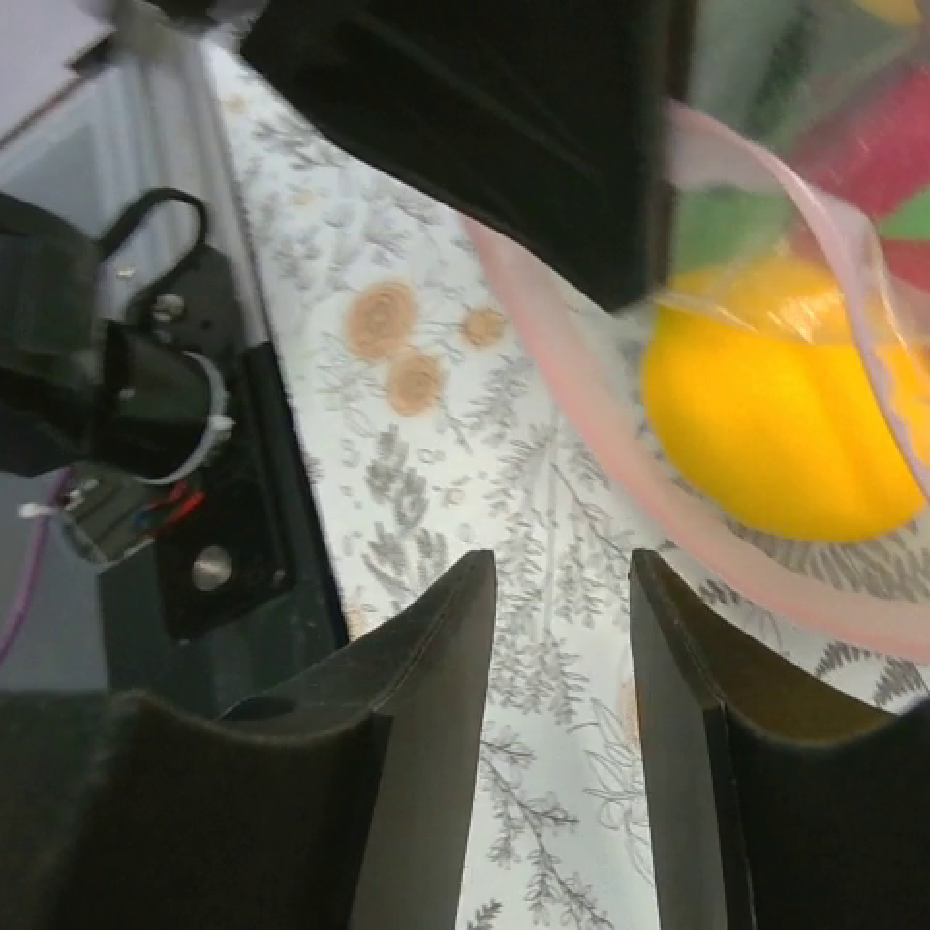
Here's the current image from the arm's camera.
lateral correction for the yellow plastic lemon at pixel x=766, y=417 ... Right
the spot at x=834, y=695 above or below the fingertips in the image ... Below
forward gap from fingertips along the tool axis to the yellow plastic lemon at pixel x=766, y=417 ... 0.049 m
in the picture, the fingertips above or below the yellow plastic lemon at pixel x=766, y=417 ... Below
